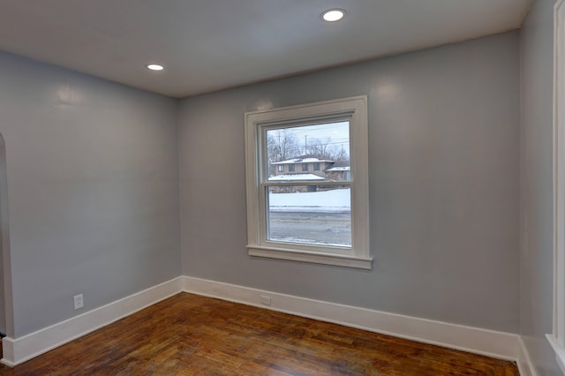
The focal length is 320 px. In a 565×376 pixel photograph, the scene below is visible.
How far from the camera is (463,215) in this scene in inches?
100

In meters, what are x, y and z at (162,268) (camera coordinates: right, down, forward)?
(-1.46, 0.99, 3.87)

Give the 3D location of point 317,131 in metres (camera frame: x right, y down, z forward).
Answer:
(0.36, -0.58, 3.24)

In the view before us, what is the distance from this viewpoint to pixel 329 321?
3.11m

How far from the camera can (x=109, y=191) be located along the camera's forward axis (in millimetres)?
3258

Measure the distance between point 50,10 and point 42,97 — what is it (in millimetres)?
1089

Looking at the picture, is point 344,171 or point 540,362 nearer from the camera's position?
point 540,362

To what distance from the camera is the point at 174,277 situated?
13.2ft

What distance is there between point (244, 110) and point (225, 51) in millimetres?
990

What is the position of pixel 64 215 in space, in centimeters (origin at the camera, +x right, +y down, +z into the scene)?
(-198, 25, 287)

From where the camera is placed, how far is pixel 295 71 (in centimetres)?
311

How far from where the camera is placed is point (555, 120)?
156 centimetres

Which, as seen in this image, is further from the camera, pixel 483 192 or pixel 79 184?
pixel 79 184

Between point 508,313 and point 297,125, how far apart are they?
2.44 meters

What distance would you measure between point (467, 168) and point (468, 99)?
1.79ft

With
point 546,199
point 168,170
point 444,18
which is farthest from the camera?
point 168,170

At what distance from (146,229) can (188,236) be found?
1.82 feet

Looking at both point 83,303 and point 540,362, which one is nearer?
point 540,362

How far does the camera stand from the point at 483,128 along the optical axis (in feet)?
8.09

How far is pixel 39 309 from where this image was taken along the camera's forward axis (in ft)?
8.83

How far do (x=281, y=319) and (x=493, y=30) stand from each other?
3.09 m

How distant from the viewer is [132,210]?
3.51m

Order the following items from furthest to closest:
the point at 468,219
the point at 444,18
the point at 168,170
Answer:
the point at 168,170
the point at 468,219
the point at 444,18
